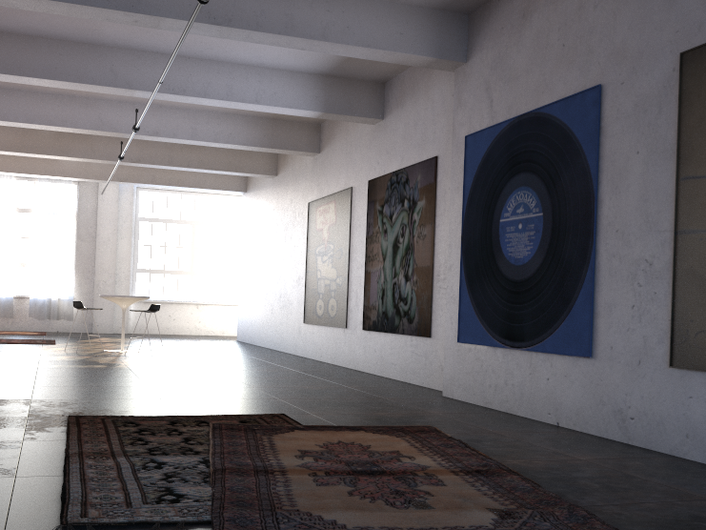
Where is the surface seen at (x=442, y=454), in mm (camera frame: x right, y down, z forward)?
(549, 1158, 5123)

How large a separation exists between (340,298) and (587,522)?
9447mm

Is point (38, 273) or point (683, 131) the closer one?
point (683, 131)

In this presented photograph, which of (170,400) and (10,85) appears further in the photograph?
(10,85)

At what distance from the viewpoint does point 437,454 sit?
5134 millimetres

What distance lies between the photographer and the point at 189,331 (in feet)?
72.4

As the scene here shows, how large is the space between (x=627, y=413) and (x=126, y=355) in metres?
9.26

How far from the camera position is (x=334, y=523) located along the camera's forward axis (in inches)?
133

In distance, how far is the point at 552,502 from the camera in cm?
385

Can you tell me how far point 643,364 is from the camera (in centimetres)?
589

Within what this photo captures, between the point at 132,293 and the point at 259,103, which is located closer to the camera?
the point at 259,103

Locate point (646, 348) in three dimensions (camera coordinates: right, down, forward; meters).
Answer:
(2.05, 0.58, 5.87)

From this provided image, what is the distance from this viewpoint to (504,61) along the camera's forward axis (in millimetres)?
8042

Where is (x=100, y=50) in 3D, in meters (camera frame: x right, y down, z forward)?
(-3.07, -2.60, 10.36)

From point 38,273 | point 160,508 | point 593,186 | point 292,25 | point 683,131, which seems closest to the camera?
point 160,508

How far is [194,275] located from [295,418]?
16.1 meters

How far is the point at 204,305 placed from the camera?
22.2m

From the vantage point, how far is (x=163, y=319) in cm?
2186

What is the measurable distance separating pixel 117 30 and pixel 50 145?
653 cm

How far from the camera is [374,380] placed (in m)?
10.4

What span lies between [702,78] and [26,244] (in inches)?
725

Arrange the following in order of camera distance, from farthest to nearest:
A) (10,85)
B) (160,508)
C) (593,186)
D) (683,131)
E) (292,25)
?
1. (10,85)
2. (292,25)
3. (593,186)
4. (683,131)
5. (160,508)

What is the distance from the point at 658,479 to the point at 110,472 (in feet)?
9.85
